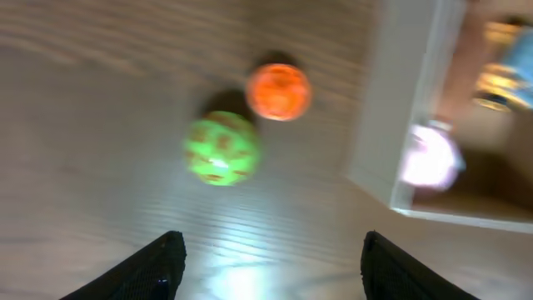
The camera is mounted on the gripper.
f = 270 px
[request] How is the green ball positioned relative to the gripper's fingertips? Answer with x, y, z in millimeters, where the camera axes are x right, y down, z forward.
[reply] -35, -42, 122
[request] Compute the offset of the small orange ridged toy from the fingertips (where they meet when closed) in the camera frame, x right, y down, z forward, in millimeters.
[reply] 11, -84, 156
